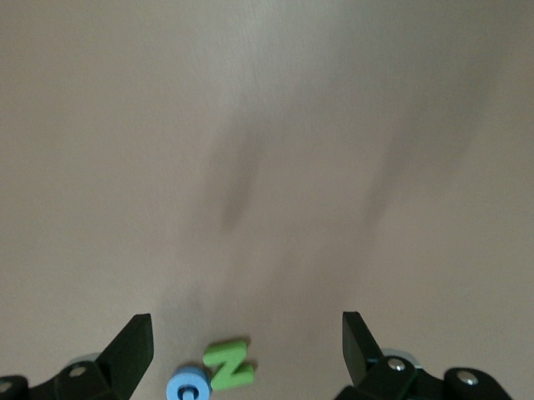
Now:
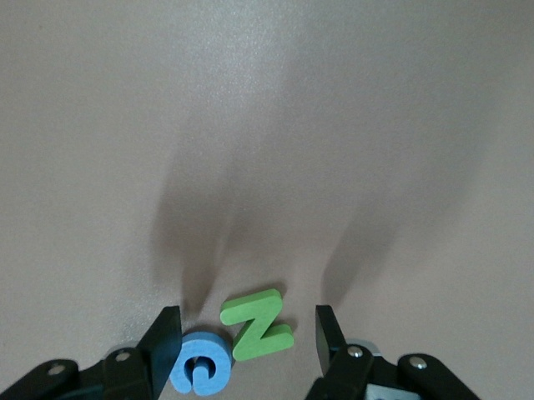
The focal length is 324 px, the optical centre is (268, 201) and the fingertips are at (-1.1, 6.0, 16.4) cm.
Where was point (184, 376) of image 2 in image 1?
[177, 397]
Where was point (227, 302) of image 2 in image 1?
[208, 347]
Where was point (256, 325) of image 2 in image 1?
[227, 365]
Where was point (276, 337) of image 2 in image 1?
[241, 375]
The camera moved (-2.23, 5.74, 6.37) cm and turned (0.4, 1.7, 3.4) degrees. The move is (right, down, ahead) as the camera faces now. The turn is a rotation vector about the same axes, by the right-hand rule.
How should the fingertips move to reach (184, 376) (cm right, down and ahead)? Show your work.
In image 1: (177, 397)
Lens distortion: small, but the point shifts too little to triangulate reliably
Depth ≈ 16.3 cm
Right of the camera = (x - centre x) * depth / focal length = (184 - 268) * 16.3 / 324 = -4.2 cm
Down from the camera = (y - centre y) * depth / focal length = (376 - 201) * 16.3 / 324 = 8.8 cm
From the fingertips = (right, down, depth) - fingertips = (-4.2, 8.8, 16.3) - (-1.1, 6.0, 16.4) = (-3.1, 2.8, -0.1) cm
Between the fingers? no
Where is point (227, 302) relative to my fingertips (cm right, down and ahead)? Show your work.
In image 1: (208, 347)
Lens distortion: small
With the camera's turn undone = (208, 347) rotated by (-0.4, -1.7, -3.4) degrees = (207, 354)
Shift in y = 354 - 302 = 52 px
Pixels from centre = 354 - 201 = 153 px
Depth = (focal length * move down - pixels from centre * move ahead) / shift = (324 * 5.74 - 153 * 6.37) / 52 = (1859.76 - 974.61) / 52 = 885.15 / 52 = 17.0 cm
Right of the camera = (x - centre x) * depth / focal length = (227 - 268) * 17.0 / 324 = -2.2 cm
Down from the camera = (y - centre y) * depth / focal length = (302 - 201) * 17.0 / 324 = 5.3 cm
From the fingertips = (right, down, depth) - fingertips = (-2.2, 5.3, 17.0) - (-1.1, 6.0, 16.4) = (-1.1, -0.7, 0.6) cm
Between the fingers? maybe
